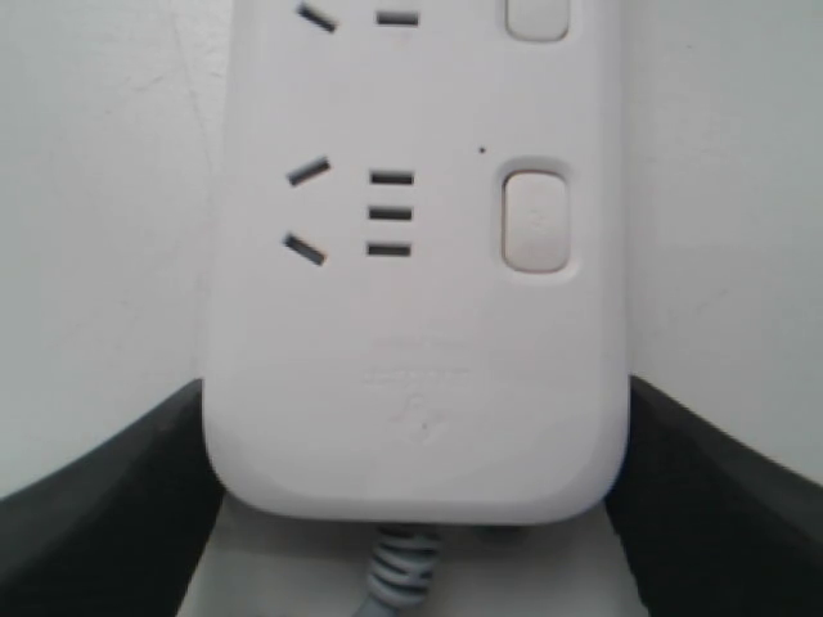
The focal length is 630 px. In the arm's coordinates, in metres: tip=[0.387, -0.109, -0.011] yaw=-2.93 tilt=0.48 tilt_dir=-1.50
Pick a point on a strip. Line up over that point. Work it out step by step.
Strip: at (412, 321)
Where the gripper would land: (418, 448)
Error right in the picture ~ -0.003 m
Error up in the picture ~ 0.022 m
Picture right, in the arm's axes = (cos(yaw), sin(yaw)) = (cos(-2.93), sin(-2.93)) = (-0.978, -0.210)
Picture up, in the arm's axes = (-sin(yaw), cos(yaw)) = (0.210, -0.978)
Move = error right * picture right + error up * picture up = -0.003 * (-0.978, -0.210) + 0.022 * (0.210, -0.978) = (0.008, -0.021) m
Target = tip + move = (0.387, -0.109) + (0.008, -0.021) = (0.395, -0.130) m
Length of the move = sqrt(0.008**2 + (-0.021)**2) = 0.022 m
Lined up before moving (within 0.02 m)? 0.022 >= 0.02, so no
